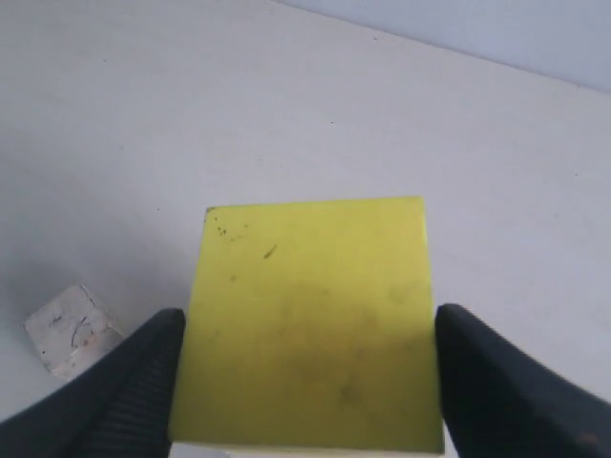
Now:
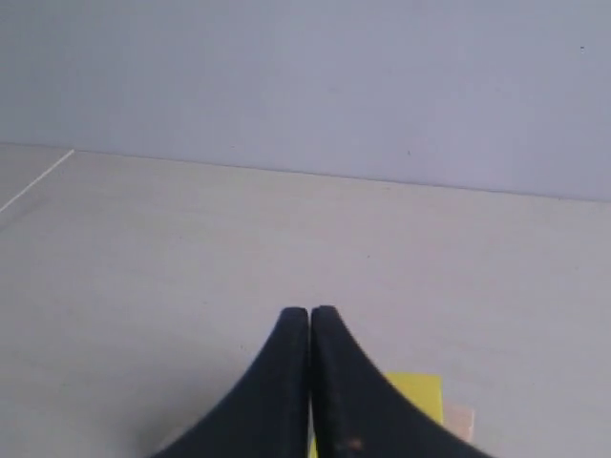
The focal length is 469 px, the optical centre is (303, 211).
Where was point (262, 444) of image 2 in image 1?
on the gripper
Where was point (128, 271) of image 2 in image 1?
[27, 101]
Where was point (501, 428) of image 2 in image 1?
hidden
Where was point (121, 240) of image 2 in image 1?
[24, 61]
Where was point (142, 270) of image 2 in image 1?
[45, 103]
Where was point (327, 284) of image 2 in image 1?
[269, 158]
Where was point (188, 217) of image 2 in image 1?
[112, 43]
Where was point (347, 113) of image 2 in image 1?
out of view
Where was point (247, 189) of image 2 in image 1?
[192, 19]
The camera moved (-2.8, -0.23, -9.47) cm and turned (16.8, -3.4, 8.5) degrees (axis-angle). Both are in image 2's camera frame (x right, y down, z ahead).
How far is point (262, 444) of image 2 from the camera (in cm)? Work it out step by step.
Match in image 1: it moves with the camera, so can't triangulate
Estimated depth ≈ 6.3 cm
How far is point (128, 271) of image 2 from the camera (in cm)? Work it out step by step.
Match in image 1: (27, 101)
Lens distortion: small
With the camera's turn undone = (27, 101) rotated by (-16.8, 3.4, -8.5) degrees = (64, 279)
Shift in x = 64 - 128 = -64 px
Pixels from centre = 64 - 303 = -239 px
Depth = (focal length * move right - pixels from centre * move ahead) / shift = (469 * (-2.8) - (-239) * (-9.47)) / (-64) = (-1313.2 - 2263.33) / (-64) = -3576.53 / (-64) = 55.9 cm
